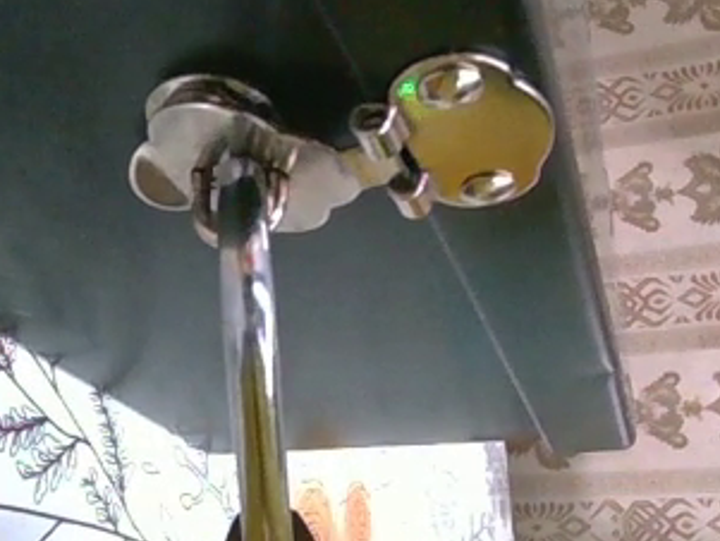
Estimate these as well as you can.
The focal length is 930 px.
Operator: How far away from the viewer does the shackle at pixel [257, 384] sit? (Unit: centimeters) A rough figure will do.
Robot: From where the picture was taken, the shackle at pixel [257, 384] is about 8 cm away.
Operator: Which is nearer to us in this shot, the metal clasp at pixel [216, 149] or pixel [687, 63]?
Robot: Comparing the metal clasp at pixel [216, 149] with pixel [687, 63], the nearer to the camera is the metal clasp at pixel [216, 149].
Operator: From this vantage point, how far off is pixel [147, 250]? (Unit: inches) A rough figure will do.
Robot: The distance from the camera to pixel [147, 250] is 4 in.
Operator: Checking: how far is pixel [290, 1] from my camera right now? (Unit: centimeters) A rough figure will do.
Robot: From where the picture was taken, pixel [290, 1] is about 7 cm away.
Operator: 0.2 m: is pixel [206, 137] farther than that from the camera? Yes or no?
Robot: No
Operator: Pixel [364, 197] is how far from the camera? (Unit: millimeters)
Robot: Pixel [364, 197] appears at a camera distance of 95 mm.
